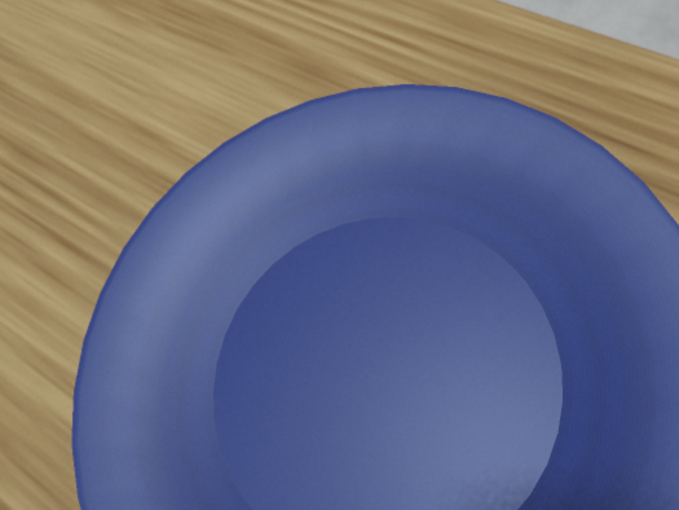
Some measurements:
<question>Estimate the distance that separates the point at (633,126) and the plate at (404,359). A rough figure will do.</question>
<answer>117 mm</answer>
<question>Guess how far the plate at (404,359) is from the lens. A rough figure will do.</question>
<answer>232 mm</answer>
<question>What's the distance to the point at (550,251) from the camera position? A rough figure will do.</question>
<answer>228 mm</answer>
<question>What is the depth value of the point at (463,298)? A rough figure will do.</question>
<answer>234 mm</answer>
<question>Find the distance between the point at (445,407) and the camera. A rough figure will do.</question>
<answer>223 mm</answer>
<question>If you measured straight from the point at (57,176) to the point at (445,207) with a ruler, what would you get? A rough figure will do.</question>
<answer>175 mm</answer>
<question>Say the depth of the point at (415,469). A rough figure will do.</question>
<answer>218 mm</answer>
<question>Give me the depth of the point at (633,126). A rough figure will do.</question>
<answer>245 mm</answer>
